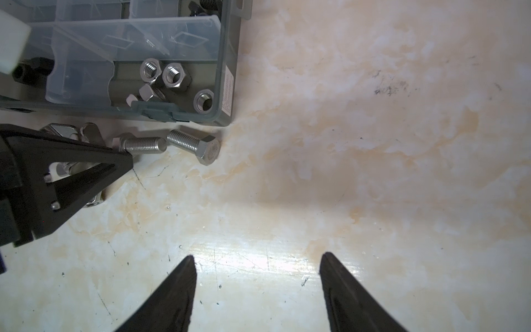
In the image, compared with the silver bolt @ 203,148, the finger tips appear lower.
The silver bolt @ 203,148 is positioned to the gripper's left.
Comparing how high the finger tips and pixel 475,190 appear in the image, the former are lower.
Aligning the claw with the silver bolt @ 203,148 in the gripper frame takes 5.2 cm to the left and 2.3 cm up.
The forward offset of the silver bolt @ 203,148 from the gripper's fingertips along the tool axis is 9.2 cm.
